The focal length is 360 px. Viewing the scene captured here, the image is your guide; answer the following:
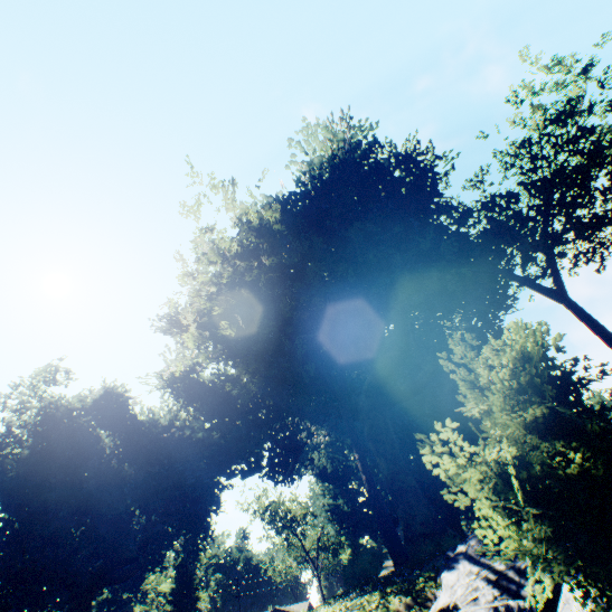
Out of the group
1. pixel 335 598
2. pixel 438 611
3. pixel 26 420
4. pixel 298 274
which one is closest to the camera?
pixel 438 611

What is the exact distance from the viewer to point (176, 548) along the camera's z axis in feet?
193

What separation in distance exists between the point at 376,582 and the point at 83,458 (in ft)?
101

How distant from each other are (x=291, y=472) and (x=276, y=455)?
2398 millimetres

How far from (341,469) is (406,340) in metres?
18.0

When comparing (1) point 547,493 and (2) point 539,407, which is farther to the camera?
(2) point 539,407

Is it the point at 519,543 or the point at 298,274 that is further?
the point at 298,274

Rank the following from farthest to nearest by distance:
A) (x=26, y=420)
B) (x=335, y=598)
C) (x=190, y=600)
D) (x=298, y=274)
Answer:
(x=190, y=600) → (x=26, y=420) → (x=298, y=274) → (x=335, y=598)

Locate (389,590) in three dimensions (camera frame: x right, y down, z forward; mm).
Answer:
(2249, 7697, 9495)

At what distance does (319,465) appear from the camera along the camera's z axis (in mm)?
33609

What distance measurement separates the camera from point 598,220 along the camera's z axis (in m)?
16.1

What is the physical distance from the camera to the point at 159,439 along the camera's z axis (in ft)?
106

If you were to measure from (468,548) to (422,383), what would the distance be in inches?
773

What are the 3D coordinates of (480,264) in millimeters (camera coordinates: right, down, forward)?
(10449, -2440, 22357)

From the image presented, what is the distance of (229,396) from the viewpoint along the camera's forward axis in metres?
24.7

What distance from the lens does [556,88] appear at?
2008cm

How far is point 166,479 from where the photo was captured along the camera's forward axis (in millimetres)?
30125

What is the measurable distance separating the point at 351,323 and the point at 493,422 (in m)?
19.1

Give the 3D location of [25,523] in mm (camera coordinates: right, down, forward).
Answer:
(-23574, 18216, 27955)

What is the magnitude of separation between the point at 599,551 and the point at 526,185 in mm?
19567

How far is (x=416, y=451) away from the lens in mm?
35015

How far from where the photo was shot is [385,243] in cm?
2287

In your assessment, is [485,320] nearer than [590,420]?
No
